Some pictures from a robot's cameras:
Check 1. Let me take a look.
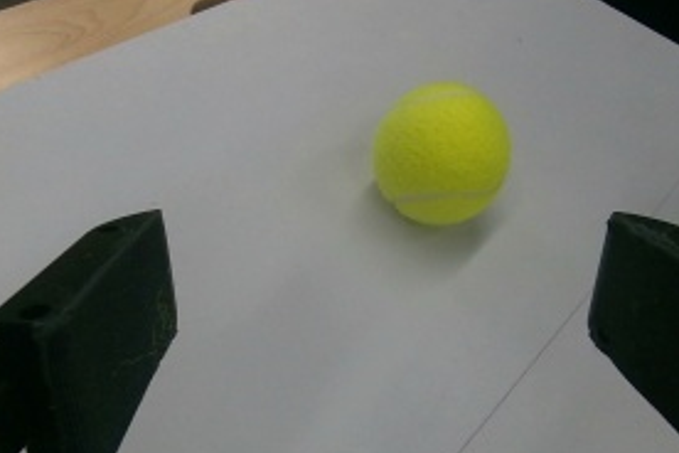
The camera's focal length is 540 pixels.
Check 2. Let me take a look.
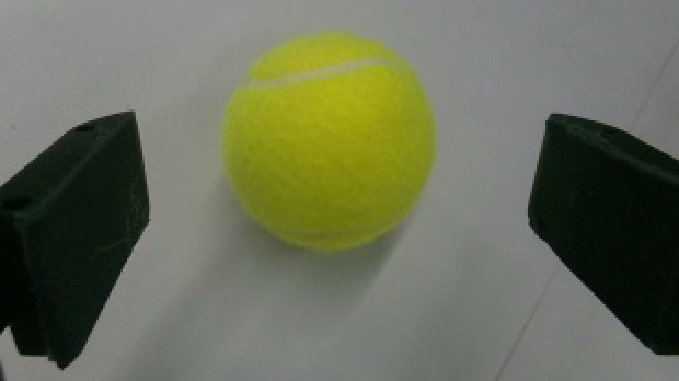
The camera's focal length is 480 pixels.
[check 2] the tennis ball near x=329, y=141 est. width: 6.2 centimeters
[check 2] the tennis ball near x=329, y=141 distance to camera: 12.1 centimeters
